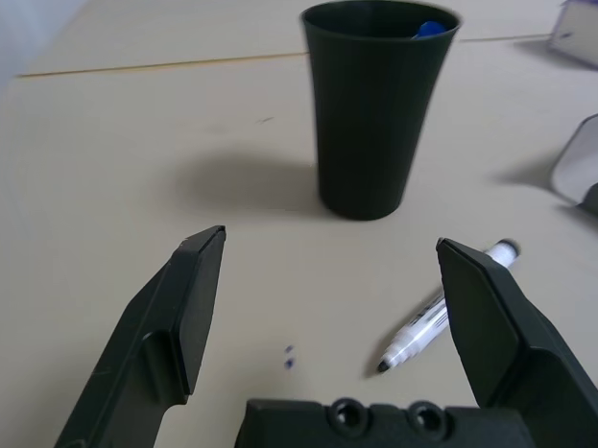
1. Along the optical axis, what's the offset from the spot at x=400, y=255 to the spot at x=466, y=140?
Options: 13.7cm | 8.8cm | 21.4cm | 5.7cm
8.8cm
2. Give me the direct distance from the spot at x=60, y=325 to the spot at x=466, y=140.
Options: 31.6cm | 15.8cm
31.6cm
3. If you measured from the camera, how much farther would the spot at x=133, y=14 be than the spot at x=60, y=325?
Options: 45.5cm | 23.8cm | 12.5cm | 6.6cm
45.5cm
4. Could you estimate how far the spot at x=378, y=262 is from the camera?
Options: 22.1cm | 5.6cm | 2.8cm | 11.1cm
22.1cm
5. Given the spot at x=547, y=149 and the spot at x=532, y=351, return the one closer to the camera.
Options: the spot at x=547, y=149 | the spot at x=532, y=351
the spot at x=532, y=351
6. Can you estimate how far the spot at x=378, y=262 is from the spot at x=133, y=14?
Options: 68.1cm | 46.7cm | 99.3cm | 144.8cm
68.1cm
